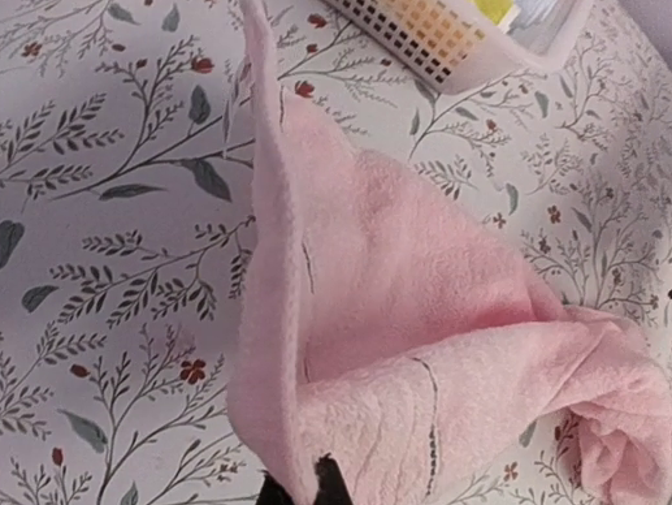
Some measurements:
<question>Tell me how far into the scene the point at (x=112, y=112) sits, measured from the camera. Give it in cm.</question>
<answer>24.9 cm</answer>
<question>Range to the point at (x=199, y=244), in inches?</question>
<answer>9.7 in</answer>
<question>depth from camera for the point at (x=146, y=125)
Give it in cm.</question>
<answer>25.4 cm</answer>
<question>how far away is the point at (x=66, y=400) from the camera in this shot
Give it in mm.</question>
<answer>199 mm</answer>
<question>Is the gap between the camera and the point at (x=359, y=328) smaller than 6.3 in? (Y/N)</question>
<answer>N</answer>
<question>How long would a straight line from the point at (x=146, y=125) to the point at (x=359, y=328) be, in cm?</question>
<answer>18.0 cm</answer>
